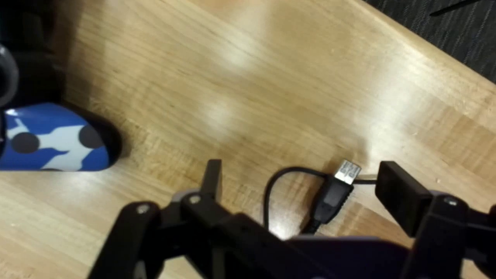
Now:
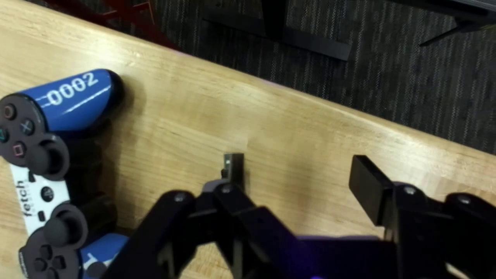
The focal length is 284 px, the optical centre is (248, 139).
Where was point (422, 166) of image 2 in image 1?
[445, 98]
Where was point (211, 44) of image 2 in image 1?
out of view
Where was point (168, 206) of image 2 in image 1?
on the gripper
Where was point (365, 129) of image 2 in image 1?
[394, 40]
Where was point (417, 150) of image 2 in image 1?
[446, 79]
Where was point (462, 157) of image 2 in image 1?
[491, 95]
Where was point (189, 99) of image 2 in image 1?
out of view
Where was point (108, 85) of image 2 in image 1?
out of view
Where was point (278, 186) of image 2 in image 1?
[277, 92]
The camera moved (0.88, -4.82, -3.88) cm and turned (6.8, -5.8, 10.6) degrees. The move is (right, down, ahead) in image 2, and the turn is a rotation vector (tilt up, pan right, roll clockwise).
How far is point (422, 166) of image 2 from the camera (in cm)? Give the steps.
Match in image 1: (445, 98)
Lens distortion: small
With the camera's turn undone = (445, 98) rotated by (-6.8, 5.8, -10.6) degrees = (478, 90)
Parallax in y = 90 - 166 = -76 px
Pixels from centre = 90 - 139 = -49 px
Depth = (focal length * move down - pixels from centre * move ahead) / parallax = (284 * (-4.82) - (-49) * (-3.88)) / (-76) = (-1368.88 - 190.12) / (-76) = -1559 / (-76) = 20.5 cm
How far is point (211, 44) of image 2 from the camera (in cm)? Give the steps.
Match in image 1: out of view, so can't triangulate
Depth by eye: about 118.3 cm
